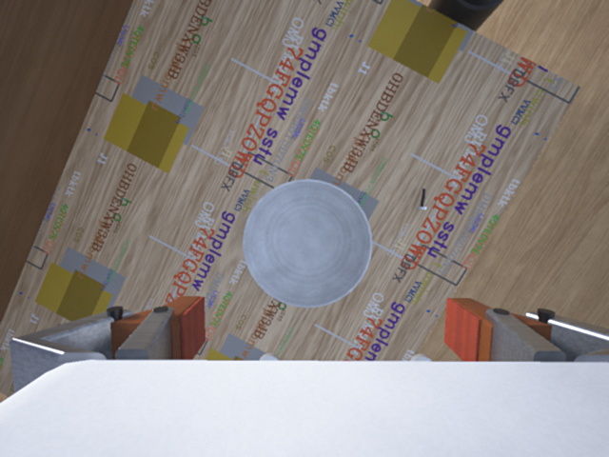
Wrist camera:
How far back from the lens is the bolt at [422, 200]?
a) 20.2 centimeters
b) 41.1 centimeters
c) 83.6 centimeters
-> b
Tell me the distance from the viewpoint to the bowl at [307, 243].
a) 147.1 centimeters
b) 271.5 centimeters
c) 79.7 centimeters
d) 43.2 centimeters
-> d
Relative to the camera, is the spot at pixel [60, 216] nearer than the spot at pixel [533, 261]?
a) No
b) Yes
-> b
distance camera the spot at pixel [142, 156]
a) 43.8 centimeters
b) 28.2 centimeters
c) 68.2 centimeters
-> a
